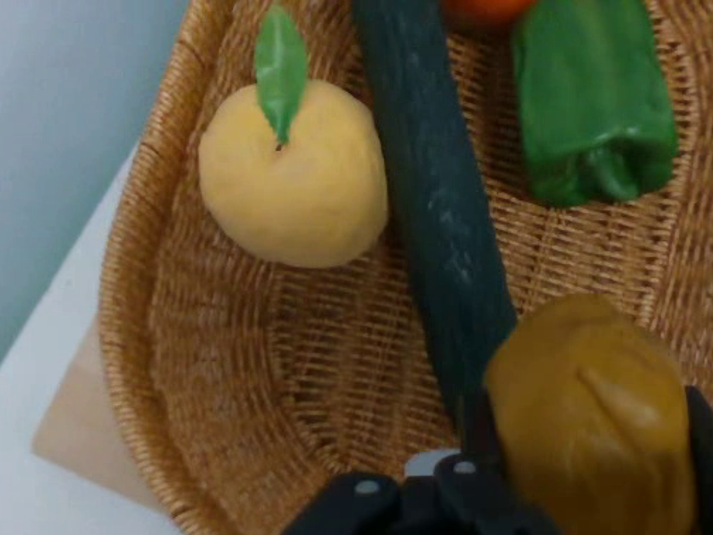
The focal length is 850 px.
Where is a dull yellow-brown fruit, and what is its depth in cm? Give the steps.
Position in the image: (595, 429)
Endpoints: (501, 443), (688, 423)
Apparent span = √((688 - 501)² + (443 - 423)²) = 188 px
Actual span ≈ 3.7 cm
Depth = focal length × actual span / apparent span = 850 × 3.7 / 188 = 16.7 cm
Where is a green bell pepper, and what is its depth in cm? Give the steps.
Position in the image: (592, 92)
Endpoints: (519, 108), (667, 92)
Apparent span = √((667 - 519)² + (108 - 92)²) = 149 px
Actual span ≈ 5.9 cm
Depth = focal length × actual span / apparent span = 850 × 5.9 / 149 = 33.7 cm
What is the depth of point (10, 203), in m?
0.423
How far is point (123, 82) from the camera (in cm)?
43.1
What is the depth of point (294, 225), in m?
0.342
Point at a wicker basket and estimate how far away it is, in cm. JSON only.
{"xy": [202, 381], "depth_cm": 37.5}
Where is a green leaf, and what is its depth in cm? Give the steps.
Position in the image: (281, 71)
Endpoints: (256, 74), (307, 74)
Apparent span = 307 - 256 = 51 px
Actual span ≈ 2.0 cm
Depth = focal length × actual span / apparent span = 850 × 2.0 / 51 = 33.3 cm
